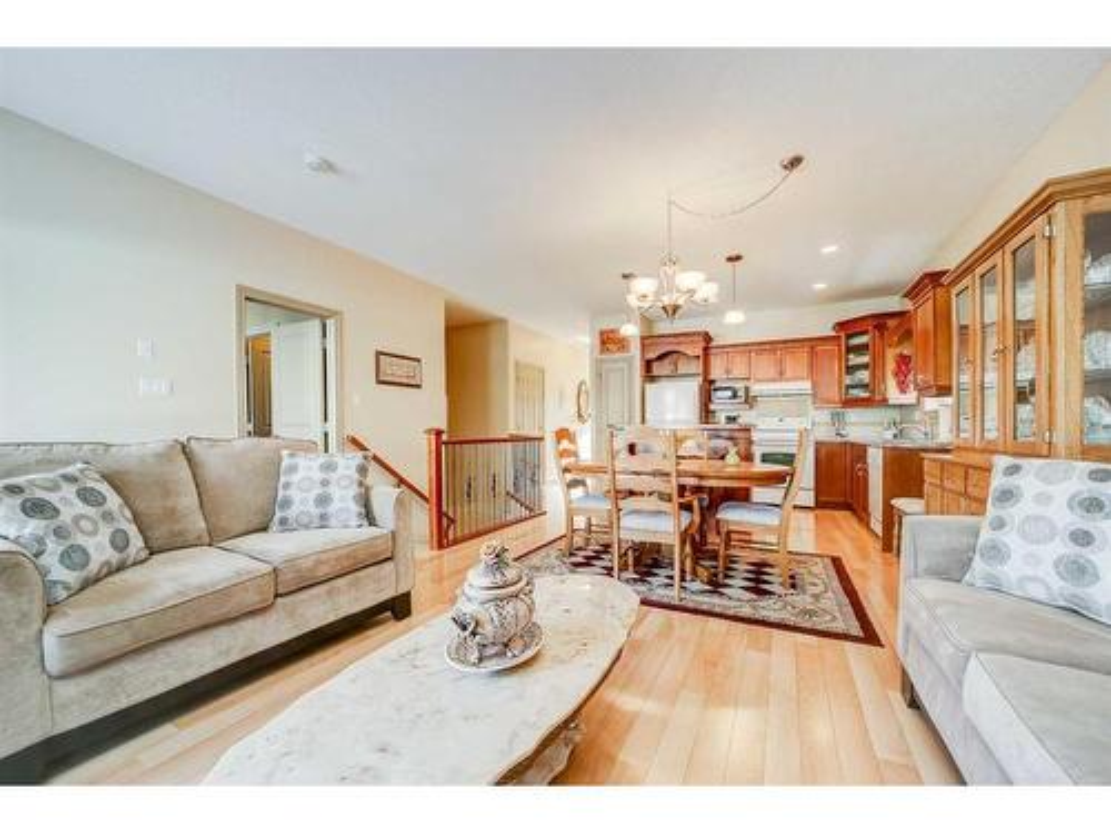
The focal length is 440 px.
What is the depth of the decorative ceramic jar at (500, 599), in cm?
111.5
